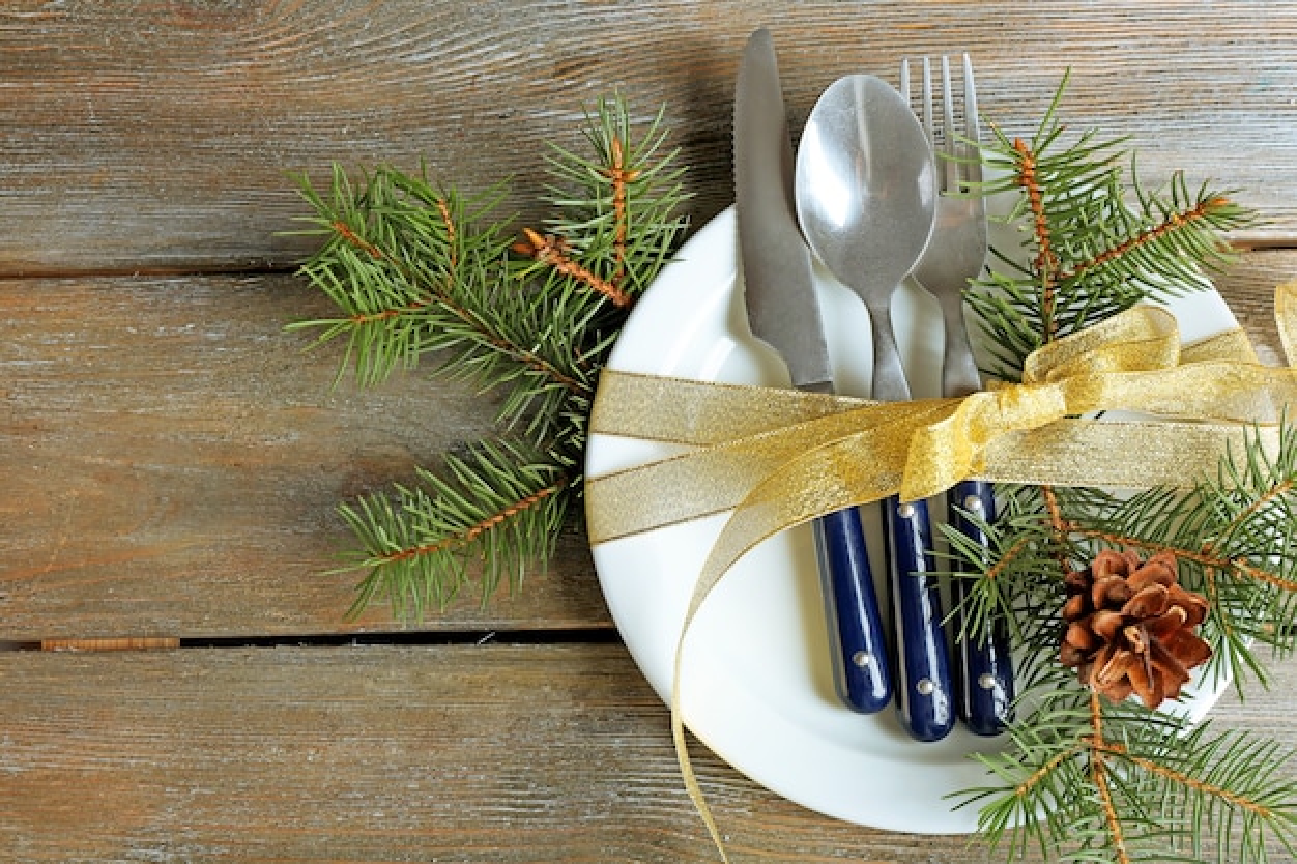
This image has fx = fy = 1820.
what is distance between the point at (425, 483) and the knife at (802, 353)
132 millimeters

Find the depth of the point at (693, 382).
566 millimeters

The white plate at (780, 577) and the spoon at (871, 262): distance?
102 millimeters

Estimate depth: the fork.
556 millimeters

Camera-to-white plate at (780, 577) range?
573 millimeters

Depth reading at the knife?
566 millimeters

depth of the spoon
565 millimeters

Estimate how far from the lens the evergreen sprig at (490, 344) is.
577 millimeters

